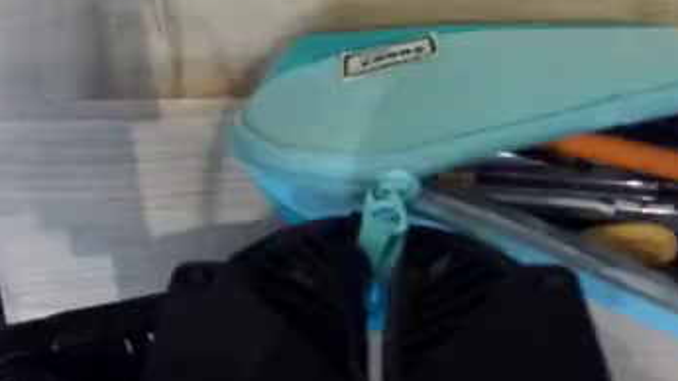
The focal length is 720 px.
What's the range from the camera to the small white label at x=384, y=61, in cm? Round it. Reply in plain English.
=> It's 22 cm away.
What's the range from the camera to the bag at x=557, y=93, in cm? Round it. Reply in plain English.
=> It's 20 cm away.
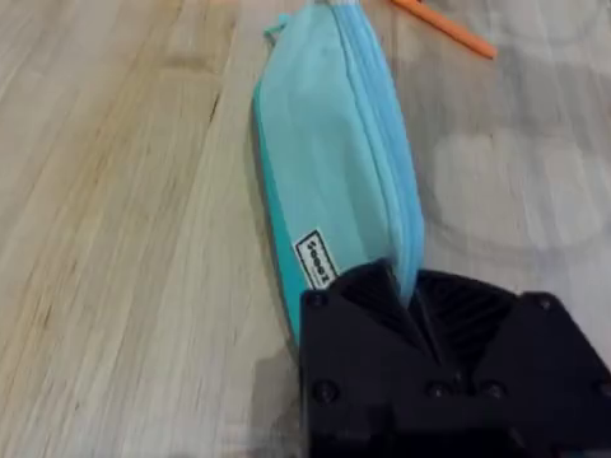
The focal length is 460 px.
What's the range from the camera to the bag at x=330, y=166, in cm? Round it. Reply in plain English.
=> It's 22 cm away.
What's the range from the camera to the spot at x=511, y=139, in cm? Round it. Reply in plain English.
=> It's 36 cm away.
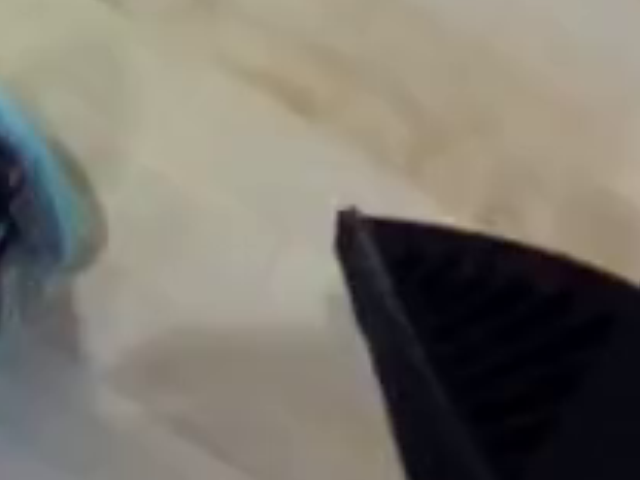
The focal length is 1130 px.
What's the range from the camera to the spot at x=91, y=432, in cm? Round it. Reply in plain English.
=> It's 45 cm away.
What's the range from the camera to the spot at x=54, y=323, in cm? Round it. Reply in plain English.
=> It's 45 cm away.
